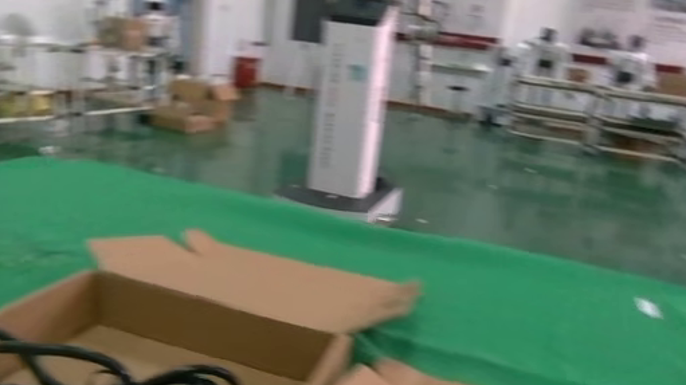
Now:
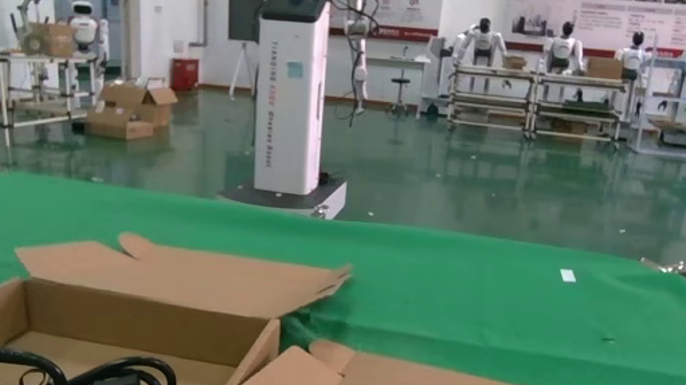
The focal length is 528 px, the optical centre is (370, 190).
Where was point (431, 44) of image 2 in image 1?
[492, 53]
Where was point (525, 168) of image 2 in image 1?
[582, 184]
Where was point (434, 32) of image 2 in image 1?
[496, 41]
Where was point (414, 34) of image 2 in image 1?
[475, 41]
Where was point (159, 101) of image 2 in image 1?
[221, 97]
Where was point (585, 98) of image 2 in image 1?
[653, 115]
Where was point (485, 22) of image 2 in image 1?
[549, 32]
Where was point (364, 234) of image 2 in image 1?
[429, 246]
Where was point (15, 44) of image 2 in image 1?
[92, 37]
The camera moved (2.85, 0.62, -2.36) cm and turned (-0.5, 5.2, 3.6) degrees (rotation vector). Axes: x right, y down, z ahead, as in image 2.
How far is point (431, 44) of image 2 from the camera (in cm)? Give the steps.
Match in image 1: (492, 53)
Lens distortion: small
Without the rotation = (492, 53) rotated by (0.5, -5.2, -3.6) degrees = (434, 44)
Parallax in x = 434 − 431 = 3 px, too small to triangulate
Depth ≈ 639.2 cm
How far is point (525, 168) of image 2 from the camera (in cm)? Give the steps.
Match in image 1: (582, 184)
Lens distortion: small
Without the rotation = (582, 184) rotated by (0.5, -5.2, -3.6) degrees = (527, 168)
Parallax in x = 527 − 525 = 2 px, too small to triangulate
Depth ≈ 467.2 cm
